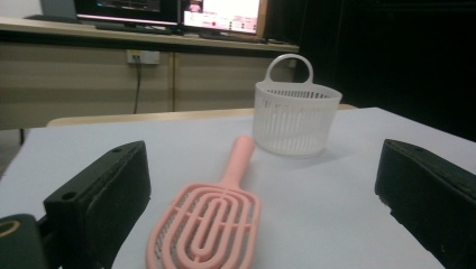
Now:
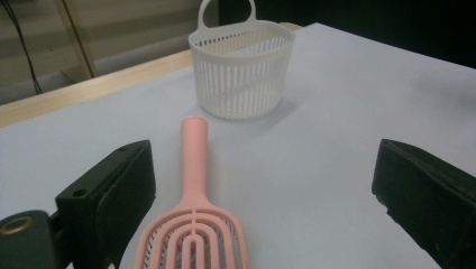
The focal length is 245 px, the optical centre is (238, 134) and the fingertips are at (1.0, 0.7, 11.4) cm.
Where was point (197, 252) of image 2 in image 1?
[220, 208]
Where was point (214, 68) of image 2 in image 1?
[269, 105]
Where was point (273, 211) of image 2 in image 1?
[293, 219]
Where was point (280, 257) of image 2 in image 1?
[288, 250]
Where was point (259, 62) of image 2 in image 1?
[306, 107]
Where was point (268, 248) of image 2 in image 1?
[280, 241]
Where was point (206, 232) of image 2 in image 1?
[231, 201]
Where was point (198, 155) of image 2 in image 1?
[241, 160]
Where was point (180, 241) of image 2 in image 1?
[209, 200]
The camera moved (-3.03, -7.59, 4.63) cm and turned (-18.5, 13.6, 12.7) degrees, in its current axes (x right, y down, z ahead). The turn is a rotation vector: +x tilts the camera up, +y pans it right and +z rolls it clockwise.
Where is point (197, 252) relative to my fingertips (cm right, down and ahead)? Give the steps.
Same point in image 1: (220, 208)
Lens distortion: small
With the camera's turn undone = (220, 208) rotated by (18.5, -13.6, -12.7) degrees = (170, 137)
Parallax in y = 137 − 252 = -115 px
Pixels from centre = 137 − 134 = 3 px
Depth = (focal length × move down − pixels from centre × move ahead) ÷ parallax = (245 × (-7.59) − 3 × 4.63) ÷ (-115) = (-1859.55 − 13.89) ÷ (-115) = -1873.44 ÷ (-115) = 16.3 cm
Right of the camera = (x − centre x) × depth ÷ focal length = (197 − 238) × 16.3 ÷ 245 = -2.7 cm
Down from the camera = (y − centre y) × depth ÷ focal length = (252 − 134) × 16.3 ÷ 245 = 7.9 cm
Offset = (right, down, depth) − fingertips = (-2.7, 7.9, 16.3) − (1.0, 0.7, 11.4) = (-3.7, 7.2, 4.9) cm
Would closing now pinch that exact spot? no
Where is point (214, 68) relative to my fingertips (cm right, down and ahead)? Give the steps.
Same point in image 1: (269, 105)
Lens distortion: small
With the camera's turn undone = (269, 105) rotated by (18.5, -13.6, -12.7) degrees = (193, 18)
Parallax in y = 18 − 68 = -50 px
Pixels from centre = 18 − 134 = -116 px
Depth = (focal length × move down − pixels from centre × move ahead) ÷ parallax = (245 × (-7.59) − (-116) × 4.63) ÷ (-50) = (-1859.55 − (-537.08)) ÷ (-50) = -1322.47 ÷ (-50) = 26.4 cm
Right of the camera = (x − centre x) × depth ÷ focal length = (214 − 238) × 26.4 ÷ 245 = -2.6 cm
Down from the camera = (y − centre y) × depth ÷ focal length = (68 − 134) × 26.4 ÷ 245 = -7.1 cm
Offset = (right, down, depth) − fingertips = (-2.6, -7.1, 26.4) − (1.0, 0.7, 11.4) = (-3.6, -7.8, 15.0) cm
Would closing now pinch that exact spot? no
